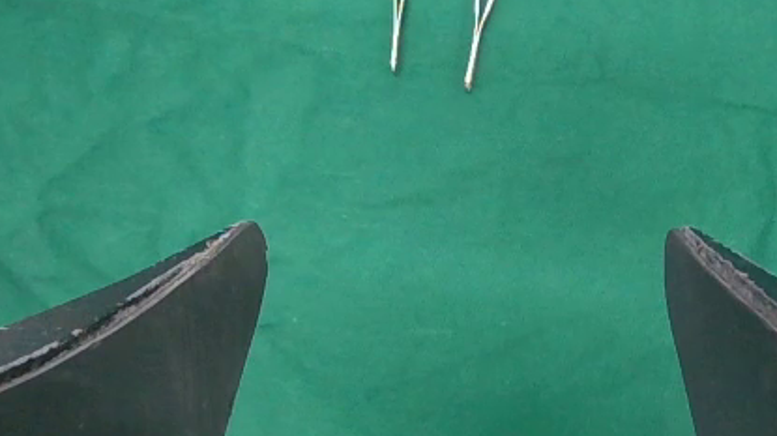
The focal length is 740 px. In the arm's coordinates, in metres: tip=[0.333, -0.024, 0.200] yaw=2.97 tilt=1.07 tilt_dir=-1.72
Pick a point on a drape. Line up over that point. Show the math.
Drape: at (457, 261)
Spot straight below the gripper: (497, 268)
Gap right in the picture: about -0.018 m
Gap up in the picture: about 0.003 m
Picture right, in the arm's axes = (cos(yaw), sin(yaw)) = (cos(2.97), sin(2.97)) = (-0.985, 0.171)
Picture up, in the arm's axes = (-sin(yaw), cos(yaw)) = (-0.171, -0.985)
Move = gap right * picture right + gap up * picture up = -0.018 * (-0.985, 0.171) + 0.003 * (-0.171, -0.985) = (0.017, -0.006) m
Goal = tip + move = (0.333, -0.024) + (0.017, -0.006) = (0.350, -0.030) m
Distance to move = sqrt(0.017^2 + (-0.006)^2) = 0.018 m
Lined up to begin with (within 0.02 m)? 0.018 < 0.02, so yes
